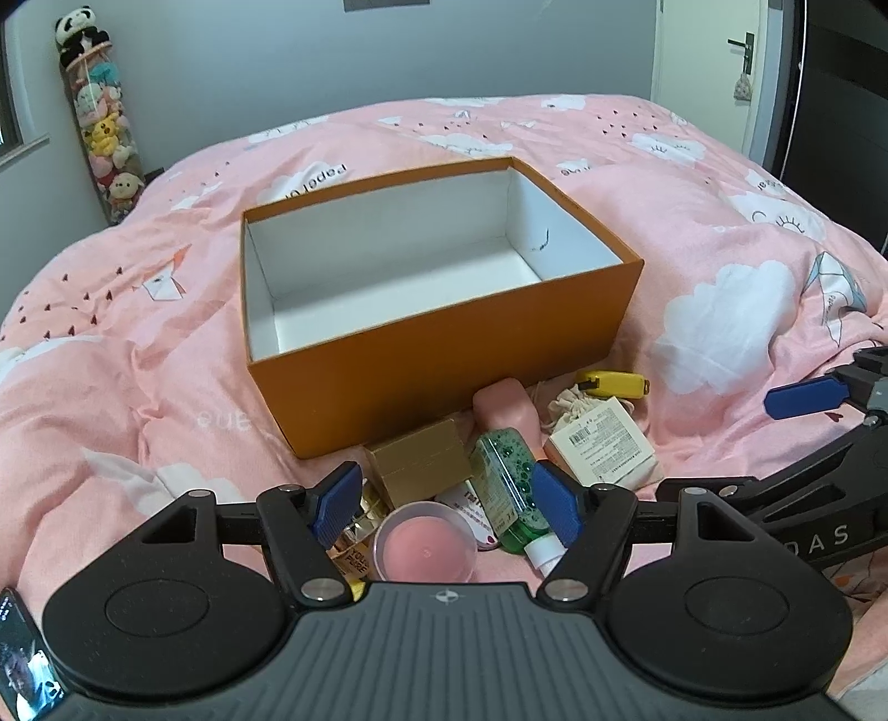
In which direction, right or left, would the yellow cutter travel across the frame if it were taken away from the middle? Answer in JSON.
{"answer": "right"}
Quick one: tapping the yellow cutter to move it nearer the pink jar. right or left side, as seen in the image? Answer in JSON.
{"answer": "right"}
